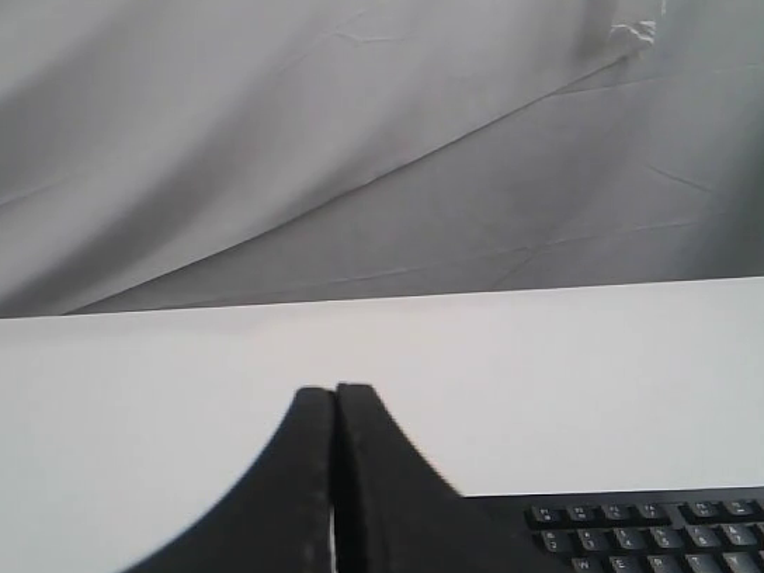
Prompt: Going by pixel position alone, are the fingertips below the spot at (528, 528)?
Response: no

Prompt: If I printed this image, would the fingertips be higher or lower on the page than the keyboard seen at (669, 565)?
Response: higher

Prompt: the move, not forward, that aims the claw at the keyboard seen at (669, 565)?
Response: right 0.113 metres, down 0.101 metres

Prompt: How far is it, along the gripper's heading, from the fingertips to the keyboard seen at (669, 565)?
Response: 0.086 metres

